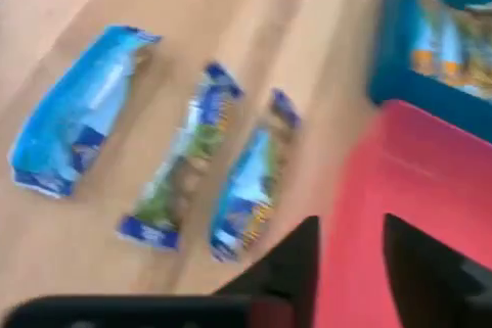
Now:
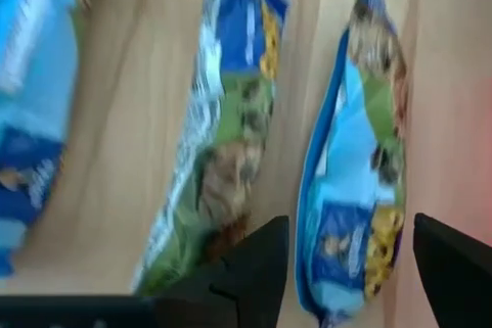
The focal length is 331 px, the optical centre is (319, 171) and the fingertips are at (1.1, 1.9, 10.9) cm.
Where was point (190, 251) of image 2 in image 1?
[161, 200]
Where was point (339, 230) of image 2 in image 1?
[235, 210]
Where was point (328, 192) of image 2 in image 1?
[235, 192]
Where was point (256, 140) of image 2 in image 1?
[206, 158]
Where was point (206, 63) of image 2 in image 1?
[189, 117]
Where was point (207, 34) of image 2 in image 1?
[194, 103]
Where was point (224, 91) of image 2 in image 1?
[195, 132]
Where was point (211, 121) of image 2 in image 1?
[185, 144]
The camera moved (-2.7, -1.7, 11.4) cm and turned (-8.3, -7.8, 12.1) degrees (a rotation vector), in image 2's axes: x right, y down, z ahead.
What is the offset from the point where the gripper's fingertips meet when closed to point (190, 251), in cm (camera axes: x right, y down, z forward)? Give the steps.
In image 1: (161, 200)
Lens distortion: small
Without the rotation = (161, 200) rotated by (8.3, 7.8, -12.1) degrees = (218, 178)
Parallax in y = 178 - 251 = -73 px
Pixels from centre = 178 - 171 = 7 px
Depth = (focal length * move down - pixels from centre * move ahead) / parallax = (331 * (-1.7) - 7 * 11.4) / (-73) = (-562.7 - 79.8) / (-73) = -642.5 / (-73) = 8.8 cm
Right of the camera = (x - centre x) * depth / focal length = (190 - 319) * 8.8 / 331 = -3.4 cm
Down from the camera = (y - centre y) * depth / focal length = (251 - 171) * 8.8 / 331 = 2.1 cm
From the fingertips = (right, down, depth) - fingertips = (-3.4, 2.1, 8.8) - (1.1, 1.9, 10.9) = (-4.5, 0.2, -2.1) cm
Is that point where the fingertips would close? maybe
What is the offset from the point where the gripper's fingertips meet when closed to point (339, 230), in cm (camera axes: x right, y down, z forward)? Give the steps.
In image 1: (235, 210)
Lens distortion: small
Without the rotation = (235, 210) rotated by (8.3, 7.8, -12.1) degrees = (287, 173)
Parallax in y = 173 - 230 = -57 px
Pixels from centre = 173 - 171 = 2 px
Depth = (focal length * move down - pixels from centre * move ahead) / parallax = (331 * (-1.7) - 2 * 11.4) / (-57) = (-562.7 - 22.8) / (-57) = -585.5 / (-57) = 10.3 cm
Right of the camera = (x - centre x) * depth / focal length = (339 - 319) * 10.3 / 331 = 0.6 cm
Down from the camera = (y - centre y) * depth / focal length = (230 - 171) * 10.3 / 331 = 1.8 cm
From the fingertips = (right, down, depth) - fingertips = (0.6, 1.8, 10.3) - (1.1, 1.9, 10.9) = (-0.5, -0.1, -0.6) cm
Is that point where the fingertips would close? yes
